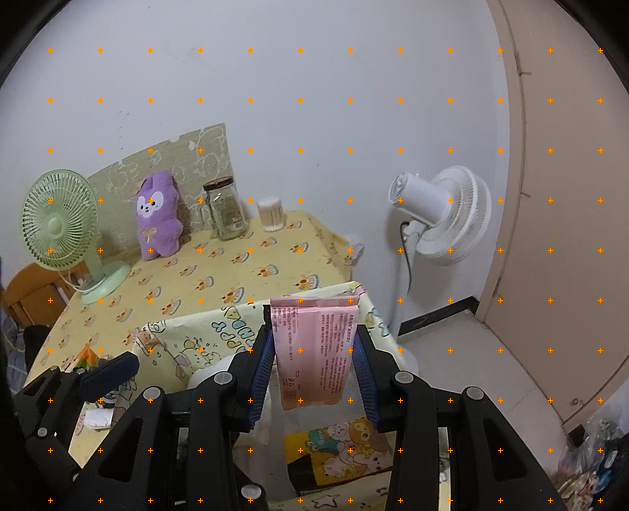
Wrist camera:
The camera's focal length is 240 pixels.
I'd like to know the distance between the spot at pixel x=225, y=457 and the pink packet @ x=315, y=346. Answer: 0.071 metres
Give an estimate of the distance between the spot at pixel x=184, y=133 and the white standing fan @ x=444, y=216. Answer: 0.708 metres
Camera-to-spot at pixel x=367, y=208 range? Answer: 0.720 metres
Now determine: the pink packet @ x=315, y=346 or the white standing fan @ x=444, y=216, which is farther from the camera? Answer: the white standing fan
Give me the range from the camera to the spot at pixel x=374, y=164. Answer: 0.650 metres
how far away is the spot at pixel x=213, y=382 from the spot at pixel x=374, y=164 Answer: 0.711 metres
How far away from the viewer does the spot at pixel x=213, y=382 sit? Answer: 0.073 metres
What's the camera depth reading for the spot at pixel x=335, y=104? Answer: 0.536 metres
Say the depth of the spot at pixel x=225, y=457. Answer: 0.045 metres
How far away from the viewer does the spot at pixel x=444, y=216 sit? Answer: 0.552 metres
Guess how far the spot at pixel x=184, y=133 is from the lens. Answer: 0.488 metres
